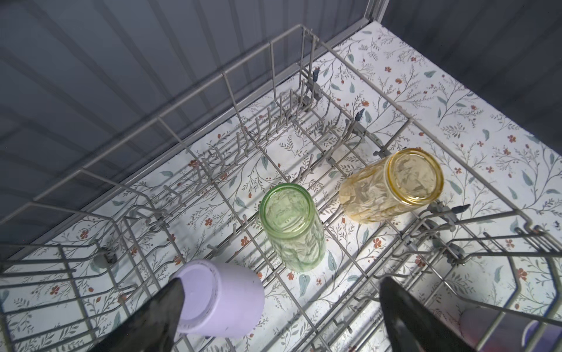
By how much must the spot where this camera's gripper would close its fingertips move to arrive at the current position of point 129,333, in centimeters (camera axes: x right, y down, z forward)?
(-4.9, -0.3, -3.2)

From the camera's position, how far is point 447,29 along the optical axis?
1.533ft

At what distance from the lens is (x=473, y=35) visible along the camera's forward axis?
1.432ft

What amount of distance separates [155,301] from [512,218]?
1.822ft

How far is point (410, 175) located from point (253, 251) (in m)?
0.272

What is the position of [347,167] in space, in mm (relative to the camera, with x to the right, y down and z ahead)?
(137, -17, 404)

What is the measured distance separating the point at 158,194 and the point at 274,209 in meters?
0.268

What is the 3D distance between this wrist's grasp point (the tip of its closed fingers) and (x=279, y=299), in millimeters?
275

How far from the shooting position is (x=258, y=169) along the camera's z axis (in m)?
0.409

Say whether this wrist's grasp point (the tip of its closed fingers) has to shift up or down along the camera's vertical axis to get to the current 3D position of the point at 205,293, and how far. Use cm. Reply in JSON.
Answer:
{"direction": "down", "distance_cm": 5.5}

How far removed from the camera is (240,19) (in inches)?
13.96

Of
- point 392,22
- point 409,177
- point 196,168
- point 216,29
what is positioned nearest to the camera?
point 409,177

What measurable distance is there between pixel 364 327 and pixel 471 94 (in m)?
0.525

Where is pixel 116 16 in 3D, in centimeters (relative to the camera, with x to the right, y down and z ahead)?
(-21.2, -19.1, 25.2)

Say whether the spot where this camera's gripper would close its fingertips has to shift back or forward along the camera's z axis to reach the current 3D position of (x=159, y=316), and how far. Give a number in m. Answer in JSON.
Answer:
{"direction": "back", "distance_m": 0.019}

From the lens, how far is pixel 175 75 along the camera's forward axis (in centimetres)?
35.1

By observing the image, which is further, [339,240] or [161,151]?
[161,151]

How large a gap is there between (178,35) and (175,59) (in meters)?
0.038

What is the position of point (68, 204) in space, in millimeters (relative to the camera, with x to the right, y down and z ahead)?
(-430, 54, 396)

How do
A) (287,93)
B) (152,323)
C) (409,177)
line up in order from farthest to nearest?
(287,93) > (409,177) > (152,323)

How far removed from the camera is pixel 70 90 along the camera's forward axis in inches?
10.83

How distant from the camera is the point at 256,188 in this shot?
39.6cm

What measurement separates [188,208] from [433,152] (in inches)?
20.06

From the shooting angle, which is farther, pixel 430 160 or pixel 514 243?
pixel 514 243

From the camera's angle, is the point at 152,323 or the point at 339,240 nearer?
the point at 152,323

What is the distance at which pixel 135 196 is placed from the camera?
1.317ft

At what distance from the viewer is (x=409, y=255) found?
34.1 cm
